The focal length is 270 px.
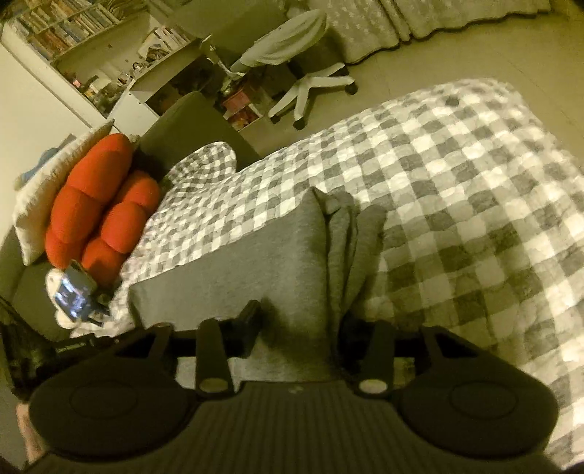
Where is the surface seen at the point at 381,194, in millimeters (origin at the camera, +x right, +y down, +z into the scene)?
(67, -36, 196)

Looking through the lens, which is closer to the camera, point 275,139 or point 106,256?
point 106,256

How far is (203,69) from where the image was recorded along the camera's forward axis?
5.038 ft

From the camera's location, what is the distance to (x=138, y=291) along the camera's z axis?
0.956ft

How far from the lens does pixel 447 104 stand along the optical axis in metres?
0.200

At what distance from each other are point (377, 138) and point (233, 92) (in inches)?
67.86

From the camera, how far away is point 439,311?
127 mm

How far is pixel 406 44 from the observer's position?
121.6cm

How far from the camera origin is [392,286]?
152 millimetres

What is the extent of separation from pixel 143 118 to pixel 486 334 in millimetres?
1337

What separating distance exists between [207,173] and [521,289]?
0.610 metres

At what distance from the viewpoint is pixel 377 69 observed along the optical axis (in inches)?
47.66

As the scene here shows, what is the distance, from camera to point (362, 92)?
115.9 cm

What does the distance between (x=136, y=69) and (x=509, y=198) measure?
1.912 meters

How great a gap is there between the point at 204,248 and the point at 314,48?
155.7 centimetres

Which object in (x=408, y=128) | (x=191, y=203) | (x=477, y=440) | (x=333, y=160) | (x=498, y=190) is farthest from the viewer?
(x=191, y=203)

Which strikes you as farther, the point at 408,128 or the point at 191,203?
the point at 191,203

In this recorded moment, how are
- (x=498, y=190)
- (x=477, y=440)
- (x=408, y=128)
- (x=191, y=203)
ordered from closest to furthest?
(x=477, y=440) < (x=498, y=190) < (x=408, y=128) < (x=191, y=203)

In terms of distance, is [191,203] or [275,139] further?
[275,139]

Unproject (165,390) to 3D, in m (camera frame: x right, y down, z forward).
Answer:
(-0.030, 0.035, 0.052)

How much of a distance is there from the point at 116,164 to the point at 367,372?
65.6 centimetres

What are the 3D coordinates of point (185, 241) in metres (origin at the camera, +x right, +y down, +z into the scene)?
(-0.152, -0.001, 0.362)

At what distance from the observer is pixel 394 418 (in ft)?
0.148
